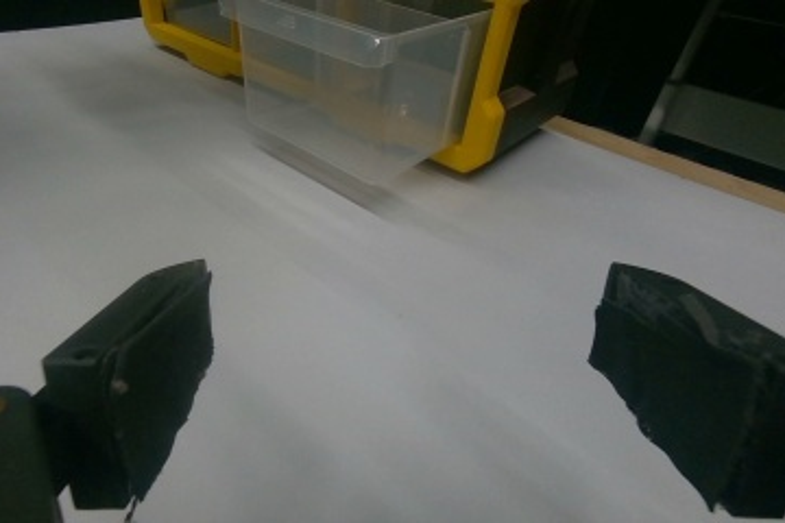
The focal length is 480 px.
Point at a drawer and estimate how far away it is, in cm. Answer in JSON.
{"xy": [352, 75], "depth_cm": 23.5}
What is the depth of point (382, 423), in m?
0.17
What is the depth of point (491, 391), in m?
0.19
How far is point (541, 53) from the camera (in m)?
0.32
